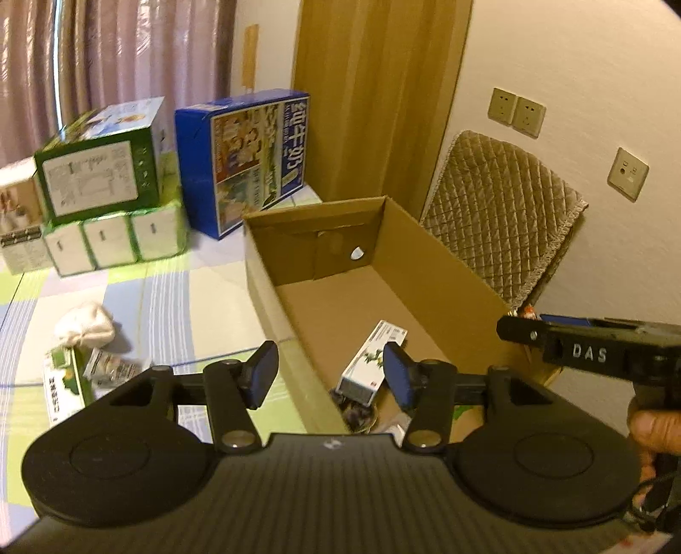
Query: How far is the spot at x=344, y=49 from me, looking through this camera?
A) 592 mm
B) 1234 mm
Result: A
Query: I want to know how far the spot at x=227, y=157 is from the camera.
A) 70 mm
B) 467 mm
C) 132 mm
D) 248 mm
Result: B
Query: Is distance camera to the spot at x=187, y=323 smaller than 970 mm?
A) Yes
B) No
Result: A
